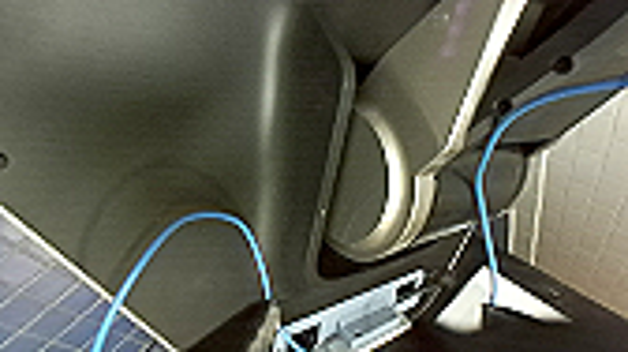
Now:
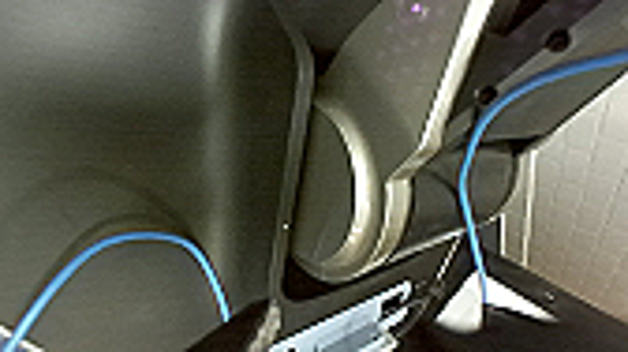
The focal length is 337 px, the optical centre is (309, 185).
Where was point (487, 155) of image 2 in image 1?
[501, 155]
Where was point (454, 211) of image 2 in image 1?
[470, 204]
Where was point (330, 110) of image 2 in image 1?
[368, 114]
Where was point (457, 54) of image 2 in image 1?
[480, 72]
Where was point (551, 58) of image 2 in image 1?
[557, 79]
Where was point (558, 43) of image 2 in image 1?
[563, 67]
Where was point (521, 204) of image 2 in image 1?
[531, 203]
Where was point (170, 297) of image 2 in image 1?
[223, 269]
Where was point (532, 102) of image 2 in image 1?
[541, 112]
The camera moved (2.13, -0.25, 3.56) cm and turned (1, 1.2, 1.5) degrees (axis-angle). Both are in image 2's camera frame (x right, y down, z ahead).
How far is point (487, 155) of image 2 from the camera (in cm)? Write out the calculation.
Match in image 1: (501, 155)
Lens distortion: small
With the camera's turn undone = (501, 155) rotated by (-1, -1.2, -1.5) degrees = (491, 156)
Shift in x = 491 - 487 = 4 px, too small to triangulate
Estimated depth ≈ 22.4 cm
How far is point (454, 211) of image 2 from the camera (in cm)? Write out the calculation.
Match in image 1: (470, 204)
Lens distortion: small
With the camera's turn undone = (470, 204) rotated by (-1, -1.2, -1.5) degrees = (462, 206)
Shift in x = 462 - 454 = 8 px, too small to triangulate
Estimated depth ≈ 21.7 cm
